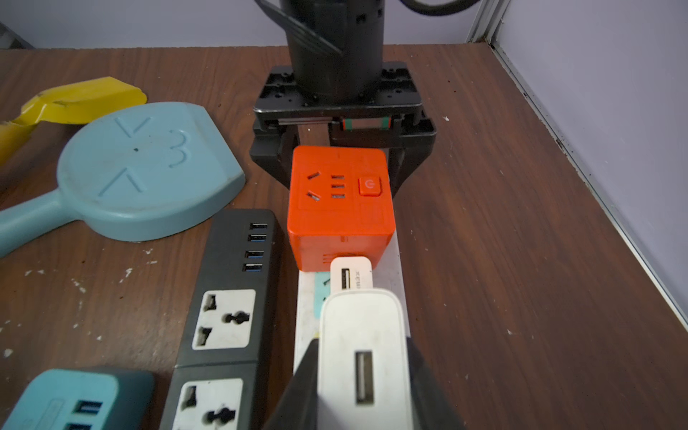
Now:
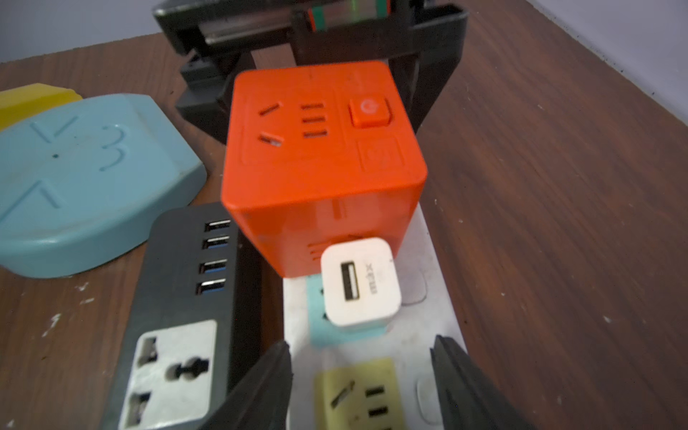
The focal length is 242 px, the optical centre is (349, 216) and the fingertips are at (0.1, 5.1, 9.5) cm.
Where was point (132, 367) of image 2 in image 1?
[200, 311]
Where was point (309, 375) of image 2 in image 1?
[310, 334]
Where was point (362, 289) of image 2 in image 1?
[352, 285]
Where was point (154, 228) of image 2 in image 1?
[213, 220]
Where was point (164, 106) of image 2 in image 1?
[213, 116]
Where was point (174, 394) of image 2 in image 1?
[227, 331]
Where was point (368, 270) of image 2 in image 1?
[357, 275]
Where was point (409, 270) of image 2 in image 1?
[382, 278]
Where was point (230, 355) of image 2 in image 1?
[263, 313]
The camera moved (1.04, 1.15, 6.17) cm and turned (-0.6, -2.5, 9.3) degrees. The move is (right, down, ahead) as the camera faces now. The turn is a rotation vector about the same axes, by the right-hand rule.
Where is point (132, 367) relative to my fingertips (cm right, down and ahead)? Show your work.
Same point in image 1: (200, 311)
Lens distortion: small
With the camera's turn undone = (200, 311) rotated by (0.6, 2.5, -9.3) degrees = (231, 327)
Disparity in x = 231 − 132 = 99 px
Pixels from centre = 231 − 349 = -118 px
Depth = (focal length × move right − pixels from centre × move ahead) / disparity = (242 × 1.04 − (-118) × 6.17) / 99 = (251.68 − (-728.06)) / 99 = 979.74 / 99 = 9.9 cm
Right of the camera ≈ -8.9 cm
Down from the camera ≈ 5.8 cm
From the fingertips = (right, down, depth) − fingertips = (-8.9, 5.8, 9.9) − (0.1, 5.1, 9.5) = (-9.0, 0.7, 0.4) cm
Between the fingers? no
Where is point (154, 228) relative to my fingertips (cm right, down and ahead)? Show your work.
Same point in image 1: (213, 220)
Lens distortion: small
With the camera's turn undone = (213, 220) rotated by (0.6, 2.5, -9.3) degrees = (229, 238)
Disparity in x = 229 − 154 = 75 px
Pixels from centre = 229 − 349 = -120 px
Depth = (focal length × move right − pixels from centre × move ahead) / disparity = (242 × 1.04 − (-120) × 6.17) / 75 = (251.68 − (-740.4)) / 75 = 992.08 / 75 = 13.2 cm
Right of the camera = (x − centre x) × depth / focal length = (154 − 349) × 13.2 / 242 = -10.6 cm
Down from the camera = (y − centre y) × depth / focal length = (228 − 216) × 13.2 / 242 = 0.7 cm
From the fingertips = (right, down, depth) − fingertips = (-10.6, 0.7, 13.2) − (0.1, 5.1, 9.5) = (-10.7, -4.4, 3.7) cm
Between the fingers? no
